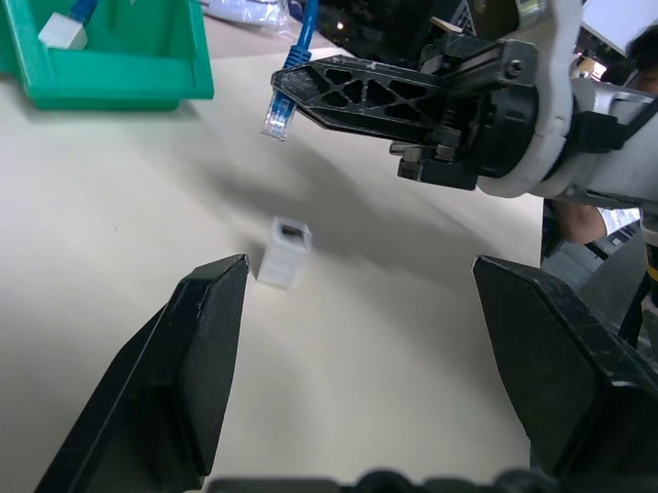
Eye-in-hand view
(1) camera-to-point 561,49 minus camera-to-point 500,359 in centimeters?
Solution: 7.5
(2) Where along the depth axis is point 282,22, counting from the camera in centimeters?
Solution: 49.3
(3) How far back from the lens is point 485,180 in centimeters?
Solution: 19.5
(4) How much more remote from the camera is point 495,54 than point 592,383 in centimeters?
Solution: 9.3
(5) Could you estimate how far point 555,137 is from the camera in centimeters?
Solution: 16.9
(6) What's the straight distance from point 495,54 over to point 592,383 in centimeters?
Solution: 13.5
